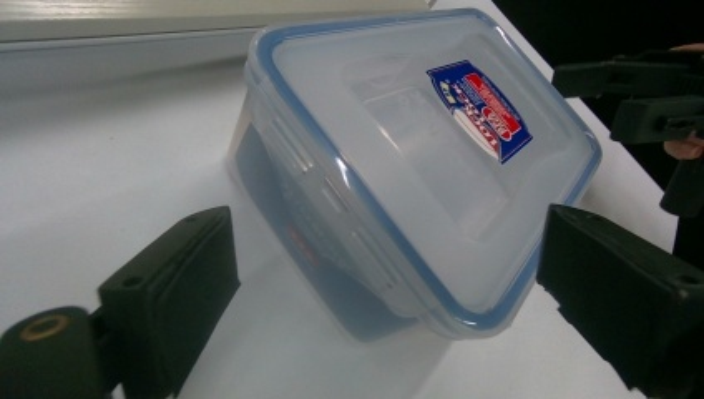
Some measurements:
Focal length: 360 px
- I'd like the distance from the camera to pixel (256, 376). Measure in m.
= 0.130
- I'd like the distance from the camera to pixel (93, 216). Measure in m.
= 0.129
- Pick the nearer of pixel (271, 358) and pixel (289, 265).
= pixel (271, 358)
- Is it the case that pixel (684, 118) lies farther from the camera than pixel (513, 185)? Reply YES or NO.
= YES.
- What is the depth value of pixel (645, 115) in m?
= 0.190
- Work out how far pixel (256, 376) is from pixel (271, 358). Measure in m.
= 0.008
- distance pixel (684, 118) and pixel (645, 115)
Measure in m.
= 0.023
